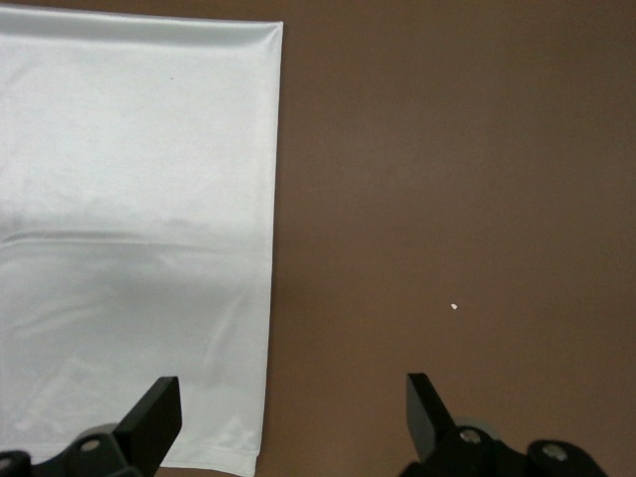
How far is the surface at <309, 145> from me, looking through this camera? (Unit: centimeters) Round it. 58 centimeters.
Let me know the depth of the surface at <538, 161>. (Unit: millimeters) 586 millimeters.
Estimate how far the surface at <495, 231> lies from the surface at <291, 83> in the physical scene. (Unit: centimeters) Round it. 38 centimeters.
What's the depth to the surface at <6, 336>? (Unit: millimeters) 602 millimeters.
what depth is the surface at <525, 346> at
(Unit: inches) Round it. 25 inches.
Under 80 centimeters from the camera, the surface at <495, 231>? Yes.
